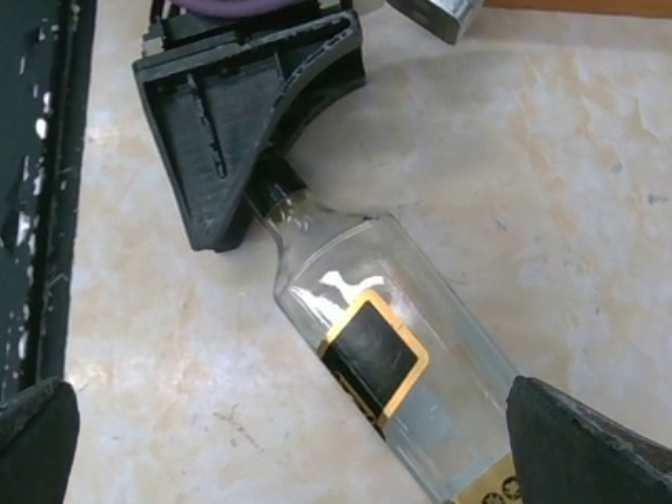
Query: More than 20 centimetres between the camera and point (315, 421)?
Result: Yes.
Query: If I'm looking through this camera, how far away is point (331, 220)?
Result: 33.6 centimetres.
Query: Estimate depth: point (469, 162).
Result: Approximately 39.2 centimetres.
